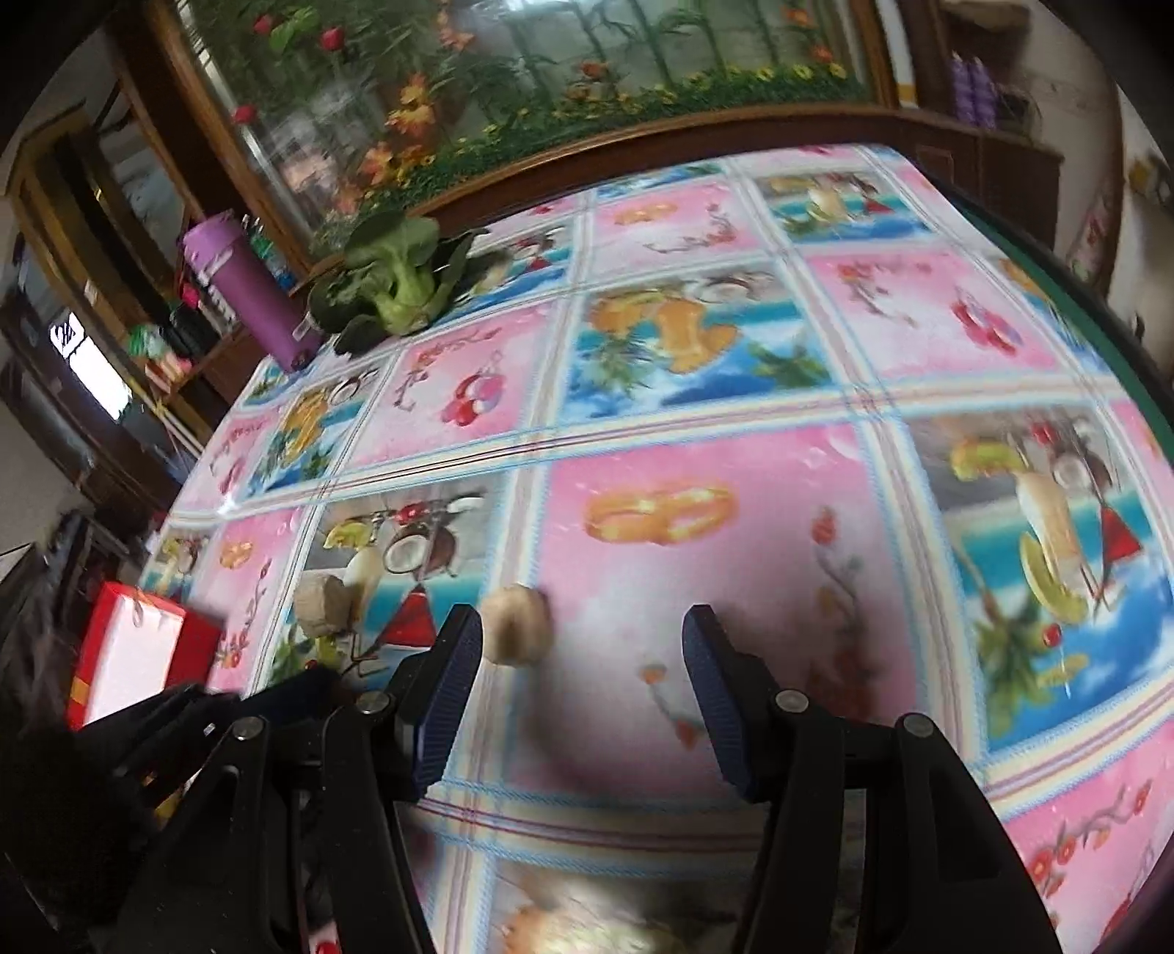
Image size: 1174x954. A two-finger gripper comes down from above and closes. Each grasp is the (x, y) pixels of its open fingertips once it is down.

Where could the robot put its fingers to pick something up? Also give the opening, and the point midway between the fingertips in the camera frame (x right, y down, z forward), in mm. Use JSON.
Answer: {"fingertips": [[302, 636], [368, 608]], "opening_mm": 44, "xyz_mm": [-108, 55, 169]}

